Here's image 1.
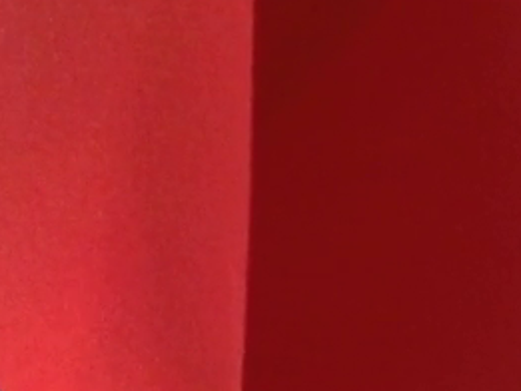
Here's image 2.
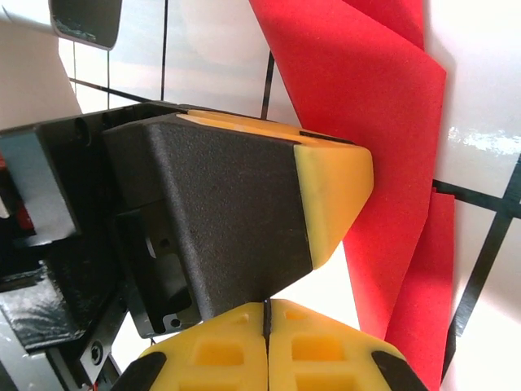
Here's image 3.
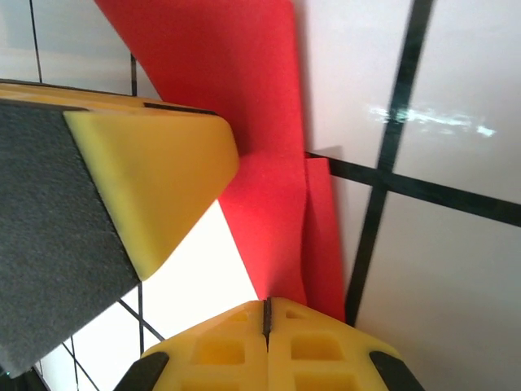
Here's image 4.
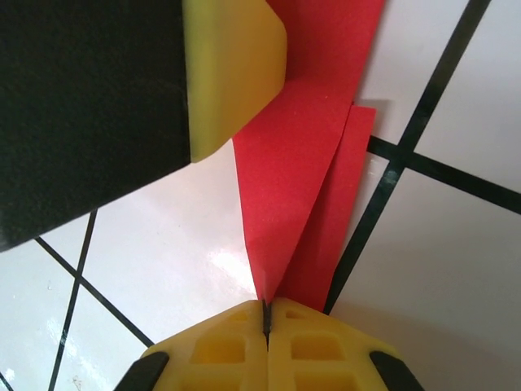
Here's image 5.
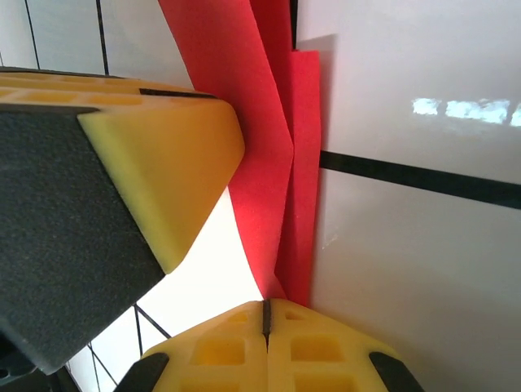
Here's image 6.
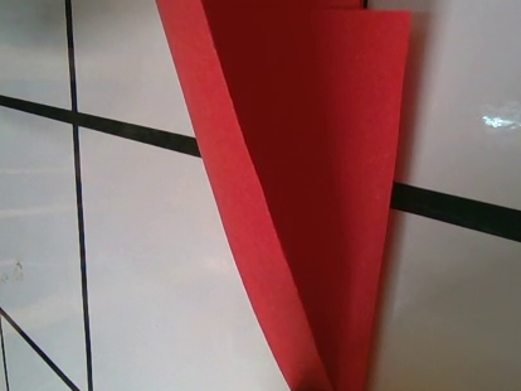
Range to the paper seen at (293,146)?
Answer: approximately 8.0 centimetres
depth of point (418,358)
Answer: approximately 7.4 centimetres
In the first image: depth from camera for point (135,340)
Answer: approximately 10.4 centimetres
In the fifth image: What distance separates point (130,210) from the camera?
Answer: approximately 6.0 centimetres
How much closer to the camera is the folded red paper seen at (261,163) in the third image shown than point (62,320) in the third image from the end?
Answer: 6.4 centimetres
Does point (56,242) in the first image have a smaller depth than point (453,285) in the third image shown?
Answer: no
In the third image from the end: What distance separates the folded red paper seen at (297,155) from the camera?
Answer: approximately 8.6 centimetres
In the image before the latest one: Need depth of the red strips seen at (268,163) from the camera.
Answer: approximately 8.3 centimetres
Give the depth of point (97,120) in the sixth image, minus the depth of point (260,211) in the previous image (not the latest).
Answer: 5.3 centimetres
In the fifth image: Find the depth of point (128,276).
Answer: approximately 6.5 centimetres
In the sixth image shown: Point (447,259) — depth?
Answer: approximately 6.9 centimetres
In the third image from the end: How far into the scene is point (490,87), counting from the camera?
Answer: approximately 6.7 centimetres
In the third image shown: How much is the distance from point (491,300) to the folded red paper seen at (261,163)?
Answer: approximately 6.0 centimetres
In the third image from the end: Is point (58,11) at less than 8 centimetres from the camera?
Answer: yes
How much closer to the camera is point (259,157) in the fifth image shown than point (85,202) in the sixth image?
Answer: 7.1 centimetres
